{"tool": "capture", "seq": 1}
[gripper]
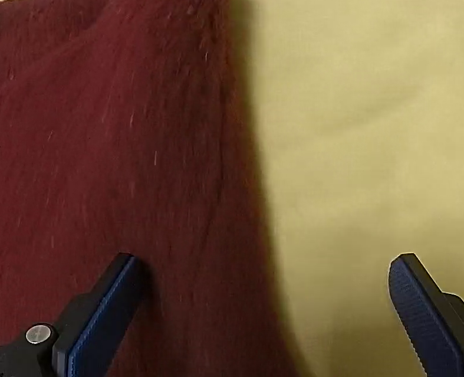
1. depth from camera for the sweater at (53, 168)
14.6 centimeters
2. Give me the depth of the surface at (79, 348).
7.4 centimeters
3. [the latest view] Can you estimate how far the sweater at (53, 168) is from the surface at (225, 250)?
8.4 centimeters
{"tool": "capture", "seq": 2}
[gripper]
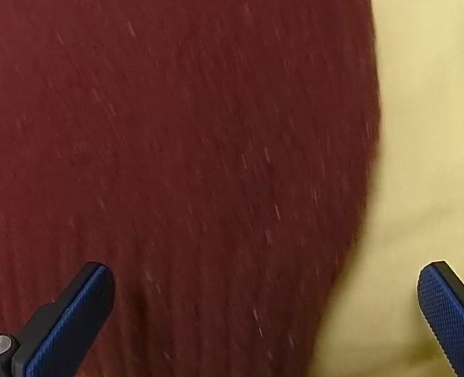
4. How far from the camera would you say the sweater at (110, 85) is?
13.7 centimeters
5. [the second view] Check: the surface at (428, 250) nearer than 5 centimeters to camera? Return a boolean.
false
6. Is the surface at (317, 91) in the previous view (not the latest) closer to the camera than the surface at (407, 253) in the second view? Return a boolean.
false
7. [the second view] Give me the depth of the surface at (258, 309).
11.7 centimeters
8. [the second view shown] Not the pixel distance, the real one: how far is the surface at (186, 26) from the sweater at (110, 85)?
3.9 centimeters
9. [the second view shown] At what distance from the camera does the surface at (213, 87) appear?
12.6 centimeters
